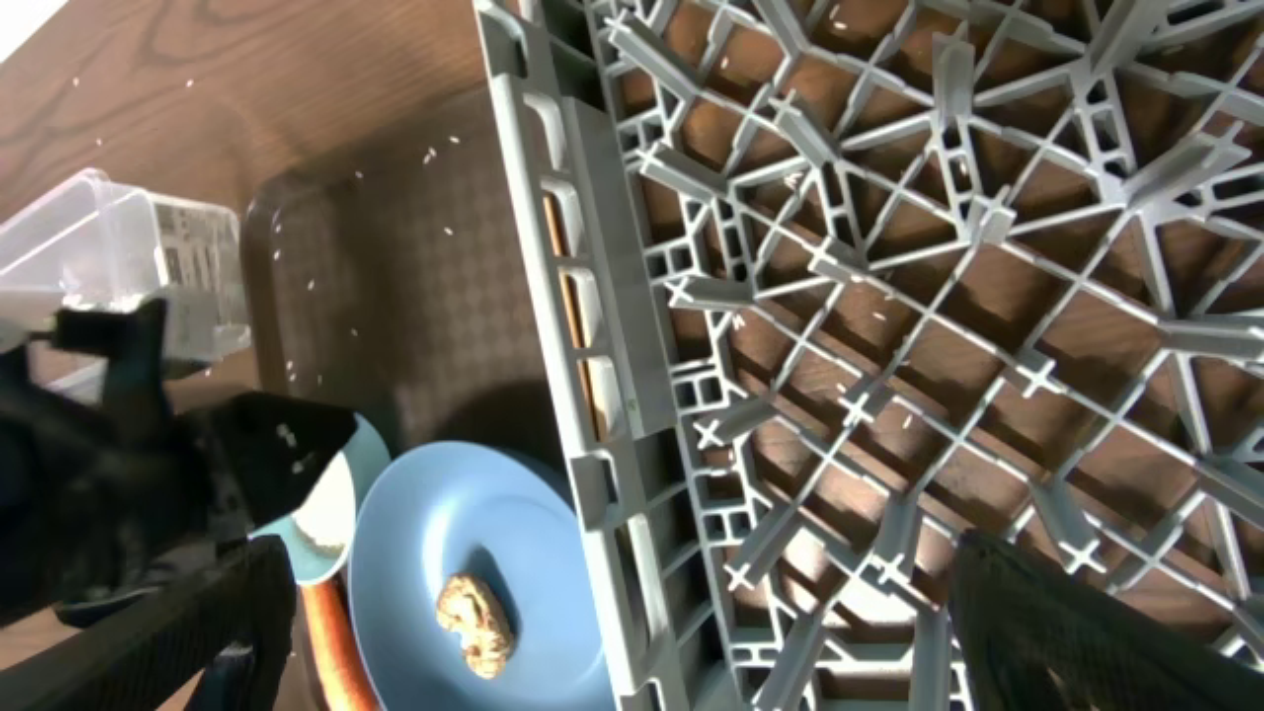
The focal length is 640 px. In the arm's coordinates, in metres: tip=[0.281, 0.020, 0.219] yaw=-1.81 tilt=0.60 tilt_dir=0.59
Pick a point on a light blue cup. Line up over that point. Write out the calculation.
Light blue cup: pixel (313, 563)
Spot straight below the gripper: (848, 411)
Error right in the image ≈ -0.344 m
Error up in the image ≈ -0.122 m
Image right, in the arm's axes = (cos(yaw), sin(yaw)) = (cos(-1.81), sin(-1.81)) = (-0.237, -0.972)
Image up, in the arm's axes = (-sin(yaw), cos(yaw)) = (0.972, -0.237)
Move = error right × image right + error up × image up = -0.344 × (-0.237, -0.972) + (-0.122) × (0.972, -0.237) = (-0.037, 0.363) m
New position = tip + move = (0.281, 0.020) + (-0.037, 0.363) = (0.244, 0.383) m
Distance to move = √((-0.037)² + 0.363²) = 0.365 m
Lined up before the move (within 0.02 m)? 0.365 ≥ 0.02, so no
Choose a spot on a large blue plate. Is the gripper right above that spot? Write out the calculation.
Large blue plate: pixel (463, 512)
Spot straight below the gripper: (848, 411)
Error right in the image ≈ -0.224 m
Error up in the image ≈ -0.074 m
Image right, in the arm's axes = (cos(yaw), sin(yaw)) = (cos(-1.81), sin(-1.81)) = (-0.237, -0.972)
Image up, in the arm's axes = (-sin(yaw), cos(yaw)) = (0.972, -0.237)
Move = error right × image right + error up × image up = -0.224 × (-0.237, -0.972) + (-0.074) × (0.972, -0.237) = (-0.019, 0.235) m
New position = tip + move = (0.281, 0.020) + (-0.019, 0.235) = (0.262, 0.255) m
Distance to move = √((-0.019)² + 0.235²) = 0.236 m
Lined up (within 0.02 m)? 0.236 ≥ 0.02, so no
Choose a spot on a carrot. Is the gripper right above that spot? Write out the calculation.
Carrot: pixel (344, 674)
Spot straight below the gripper: (848, 411)
Error right in the image ≈ -0.324 m
Error up in the image ≈ -0.198 m
Image right, in the arm's axes = (cos(yaw), sin(yaw)) = (cos(-1.81), sin(-1.81)) = (-0.237, -0.972)
Image up, in the arm's axes = (-sin(yaw), cos(yaw)) = (0.972, -0.237)
Move = error right × image right + error up × image up = -0.324 × (-0.237, -0.972) + (-0.198) × (0.972, -0.237) = (-0.116, 0.362) m
New position = tip + move = (0.281, 0.020) + (-0.116, 0.362) = (0.165, 0.382) m
Distance to move = √((-0.116)² + 0.362²) = 0.380 m
Lined up (within 0.02 m)? 0.380 ≥ 0.02, so no
